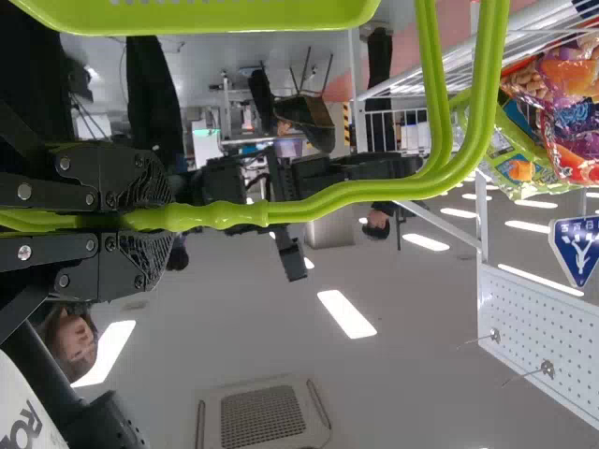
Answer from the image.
camera to the handle @ [222, 216] distance pls
Answer:
0.150 m
What is the depth value of the spot at [353, 195]?
Answer:
0.153 m
Distance from the handle @ [222, 216] to the spot at [278, 180]?
Answer:
0.214 m
Can you tell how much farther the camera is from the spot at [234, 175] than from the spot at [428, 183]?
Answer:
0.203 m
Is the spot at [278, 180] or is the spot at [427, 181] the farther one from the camera?
Answer:
the spot at [278, 180]
Tell me the distance from the viewpoint to the spot at [323, 205].
Answer:
0.153 m
Say the depth of the spot at [168, 214].
Answer:
0.146 m
What distance is there between the spot at [234, 175] and the spot at [427, 181]?
Answer:
0.233 m
